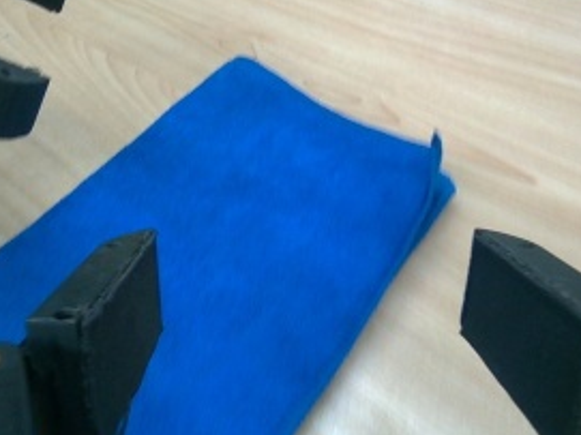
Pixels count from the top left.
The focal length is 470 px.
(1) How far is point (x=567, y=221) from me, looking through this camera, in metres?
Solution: 0.207m
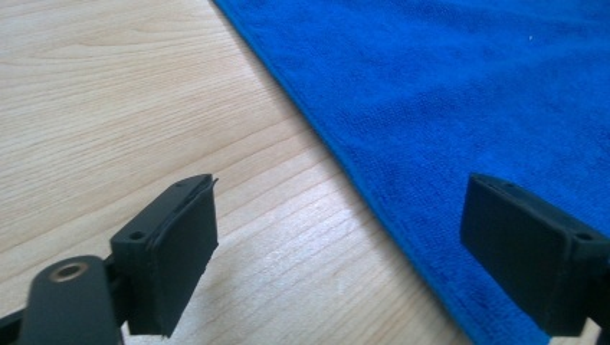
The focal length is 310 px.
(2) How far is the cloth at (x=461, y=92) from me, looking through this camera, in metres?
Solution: 0.180m
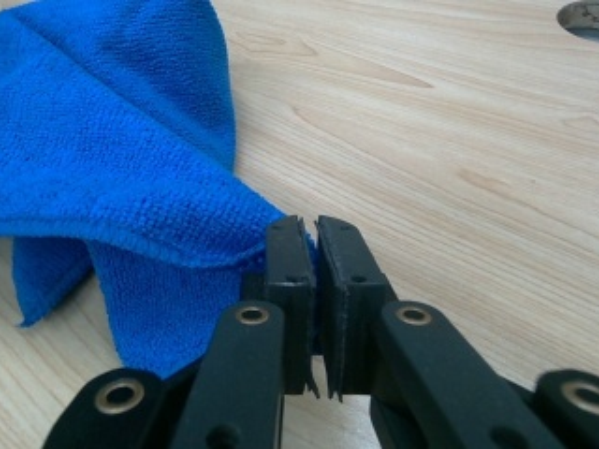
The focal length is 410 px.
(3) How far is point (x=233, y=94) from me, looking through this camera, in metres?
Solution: 0.231m
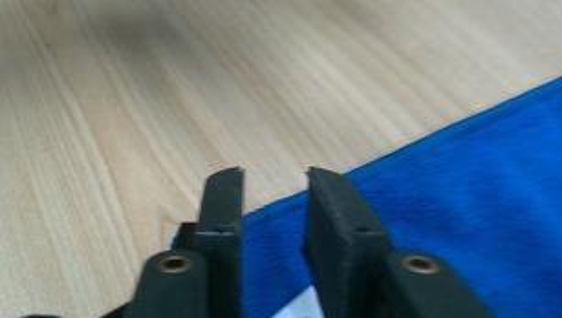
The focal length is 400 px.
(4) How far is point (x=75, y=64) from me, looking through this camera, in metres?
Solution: 0.184m
